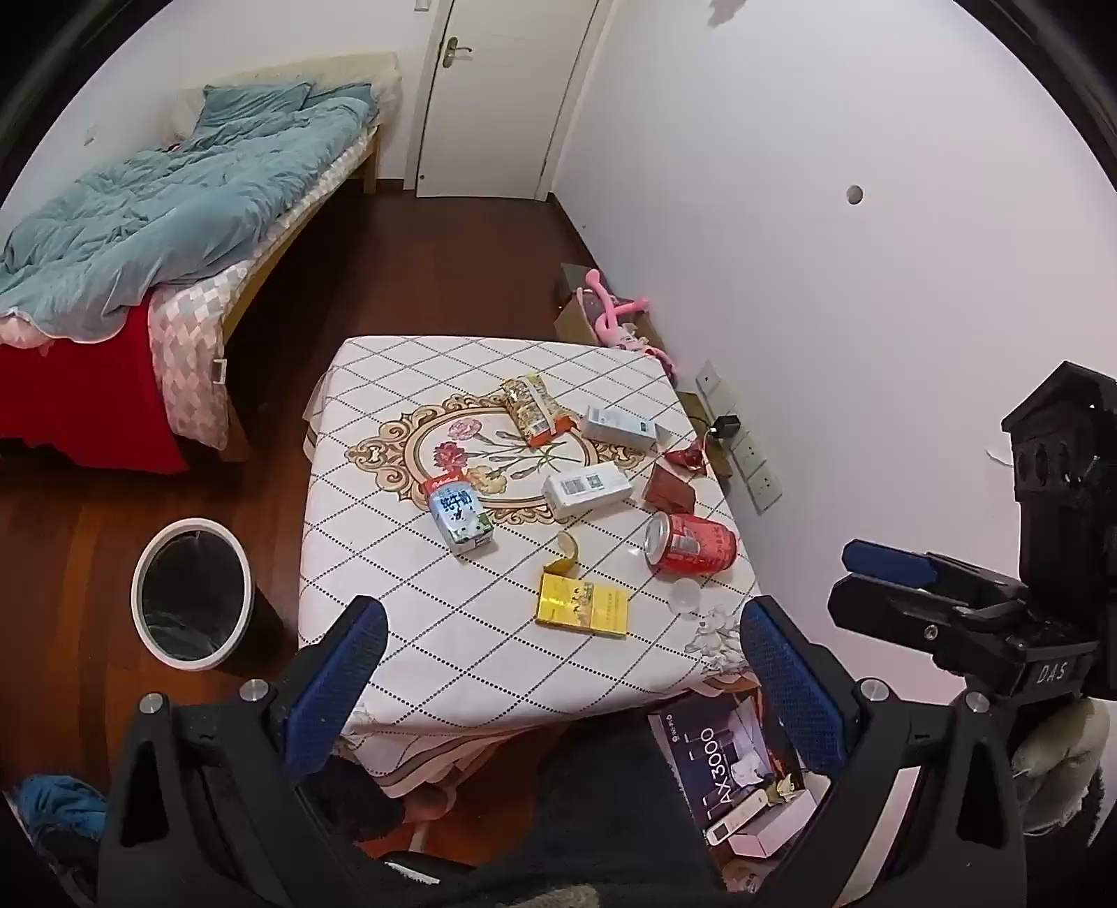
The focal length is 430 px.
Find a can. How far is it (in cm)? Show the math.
Location: (692, 543)
Edges: (686, 576), (695, 516)
Size in pixels = √((695 − 686)² + (576 − 516)²) = 61 px
Real size ≈ 7.4 cm
Depth = focal length × real size / size in pixels = 430 × 7.4 / 61 = 52.2 cm
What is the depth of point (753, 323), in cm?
95.0
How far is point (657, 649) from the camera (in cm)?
45.6
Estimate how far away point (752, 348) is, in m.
0.958
